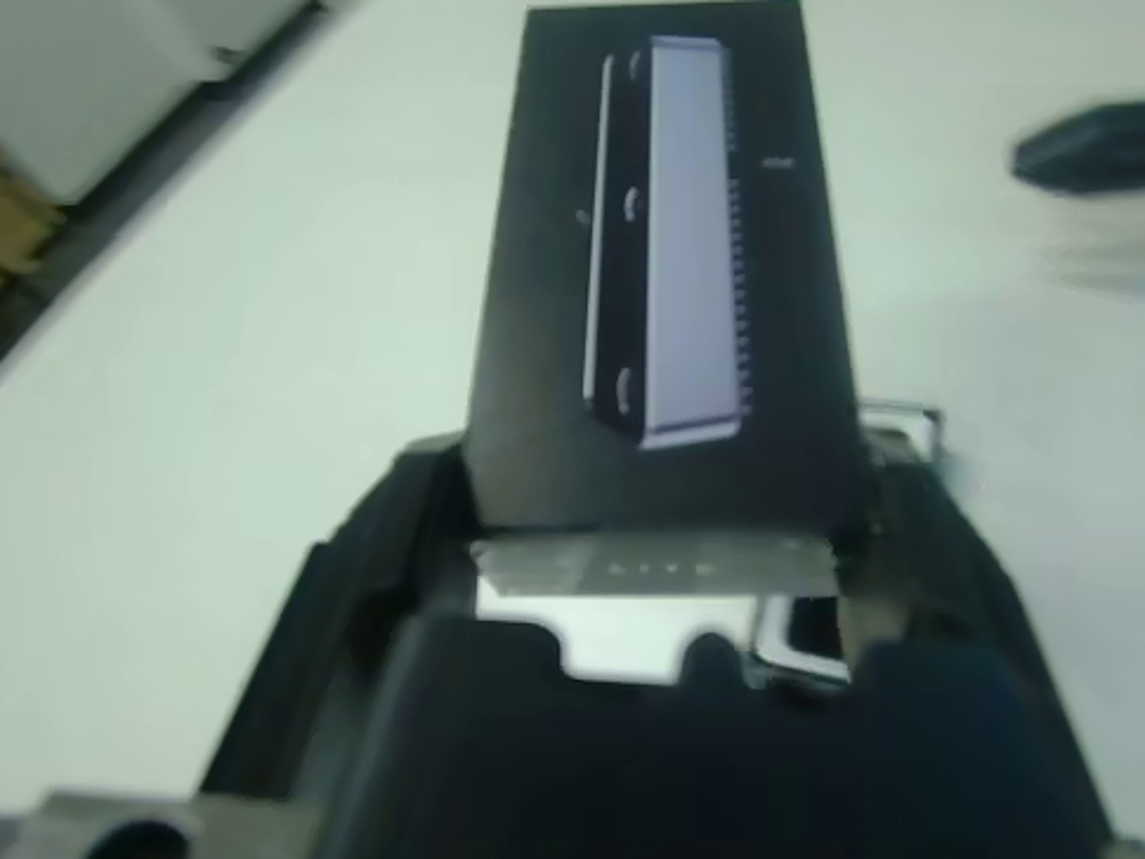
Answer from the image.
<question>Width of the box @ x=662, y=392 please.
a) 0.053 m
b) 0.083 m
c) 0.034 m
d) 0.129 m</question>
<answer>a) 0.053 m</answer>
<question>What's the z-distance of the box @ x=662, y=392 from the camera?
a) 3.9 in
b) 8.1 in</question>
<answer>a) 3.9 in</answer>
